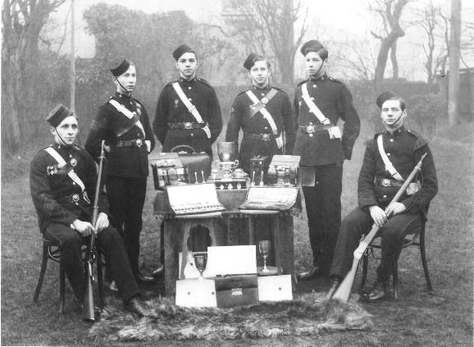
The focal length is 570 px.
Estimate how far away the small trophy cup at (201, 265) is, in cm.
396.3
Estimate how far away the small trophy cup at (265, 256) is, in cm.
412.1
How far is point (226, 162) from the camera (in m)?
4.51
